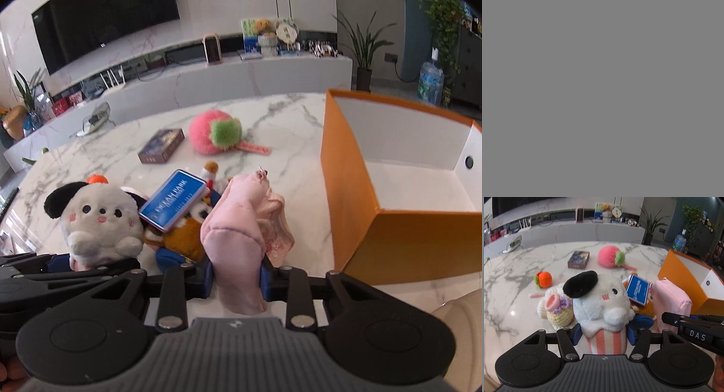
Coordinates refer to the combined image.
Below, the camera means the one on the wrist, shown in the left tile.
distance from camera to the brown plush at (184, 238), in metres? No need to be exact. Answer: 0.18
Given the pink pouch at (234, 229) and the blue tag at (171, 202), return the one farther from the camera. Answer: blue tag
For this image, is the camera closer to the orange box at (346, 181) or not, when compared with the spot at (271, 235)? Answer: No
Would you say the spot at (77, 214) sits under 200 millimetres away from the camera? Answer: Yes
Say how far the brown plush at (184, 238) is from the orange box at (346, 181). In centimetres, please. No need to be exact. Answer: 15
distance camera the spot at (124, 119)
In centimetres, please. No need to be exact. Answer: 147
